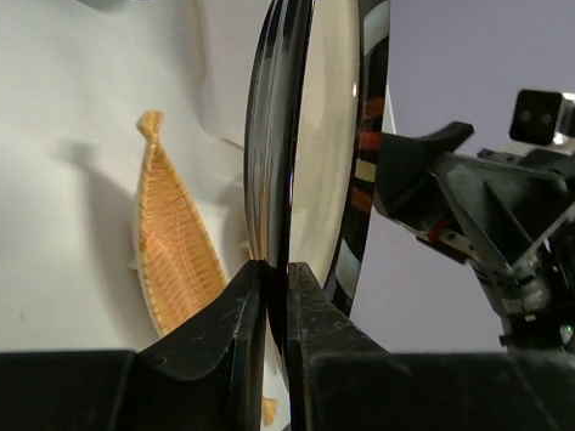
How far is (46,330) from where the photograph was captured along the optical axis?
28.6 centimetres

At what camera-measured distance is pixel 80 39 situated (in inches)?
14.05

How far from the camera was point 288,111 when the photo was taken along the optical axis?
120 millimetres

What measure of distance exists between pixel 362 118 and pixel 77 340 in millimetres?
226

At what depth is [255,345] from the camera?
0.322 feet

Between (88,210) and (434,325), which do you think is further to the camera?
(434,325)

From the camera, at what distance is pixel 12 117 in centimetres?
28.9

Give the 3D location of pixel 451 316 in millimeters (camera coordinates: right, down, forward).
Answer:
(288, 177, 825)

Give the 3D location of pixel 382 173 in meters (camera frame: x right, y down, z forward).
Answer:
(0.068, -0.030, 0.337)

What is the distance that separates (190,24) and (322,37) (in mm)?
367

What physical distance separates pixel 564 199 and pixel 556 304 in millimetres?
124

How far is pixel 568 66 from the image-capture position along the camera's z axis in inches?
30.49

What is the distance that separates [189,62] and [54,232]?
270mm

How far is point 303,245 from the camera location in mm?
225

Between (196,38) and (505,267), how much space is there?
0.42 meters

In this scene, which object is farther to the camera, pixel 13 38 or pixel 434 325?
pixel 434 325

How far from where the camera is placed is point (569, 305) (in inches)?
13.79

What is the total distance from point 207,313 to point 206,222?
1.287 feet

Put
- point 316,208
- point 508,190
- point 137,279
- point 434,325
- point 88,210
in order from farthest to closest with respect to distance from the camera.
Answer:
1. point 434,325
2. point 137,279
3. point 88,210
4. point 508,190
5. point 316,208

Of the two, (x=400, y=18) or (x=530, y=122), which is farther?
(x=400, y=18)

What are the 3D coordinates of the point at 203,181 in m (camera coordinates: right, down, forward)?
(-0.086, -0.035, 0.495)

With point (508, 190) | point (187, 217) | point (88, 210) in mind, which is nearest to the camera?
point (508, 190)

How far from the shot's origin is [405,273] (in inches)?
33.82
